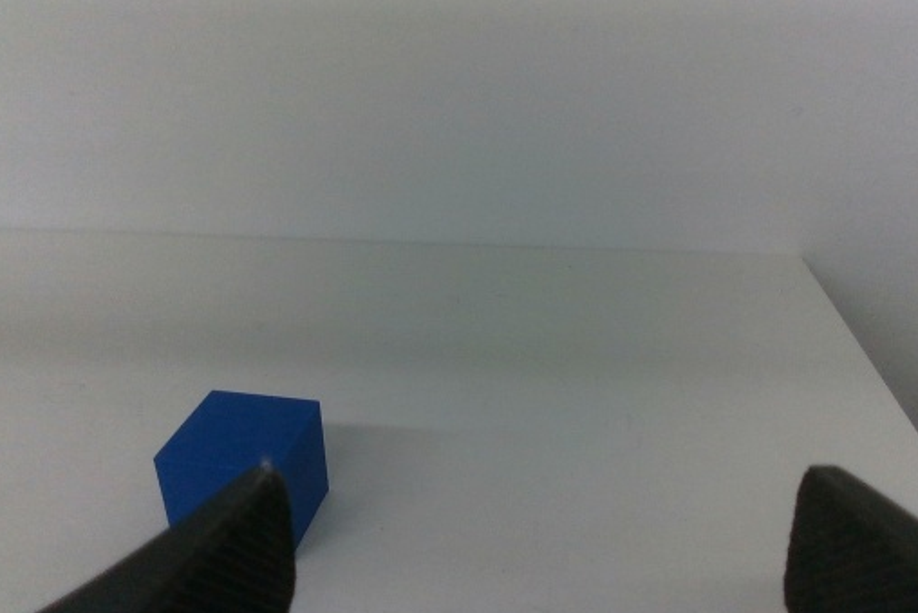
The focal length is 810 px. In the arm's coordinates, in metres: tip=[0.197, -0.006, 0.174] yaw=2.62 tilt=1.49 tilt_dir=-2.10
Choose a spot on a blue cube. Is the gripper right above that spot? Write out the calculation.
Blue cube: pixel (243, 431)
Where the gripper would land: below the image
Offset right in the image ~ -0.111 m
Offset up in the image ~ 0.197 m
Image right, in the arm's axes = (cos(yaw), sin(yaw)) = (cos(2.62), sin(2.62)) = (-0.867, 0.498)
Image up, in the arm's axes = (-sin(yaw), cos(yaw)) = (-0.498, -0.867)
Move = offset right * image right + offset up * image up = -0.111 * (-0.867, 0.498) + 0.197 * (-0.498, -0.867) = (-0.002, -0.226) m
Goal = tip + move = (0.197, -0.006) + (-0.002, -0.226) = (0.195, -0.232) m
Distance to move = sqrt((-0.002)**2 + (-0.226)**2) = 0.226 m
Lined up (within 0.02 m)? 0.226 >= 0.02, so no
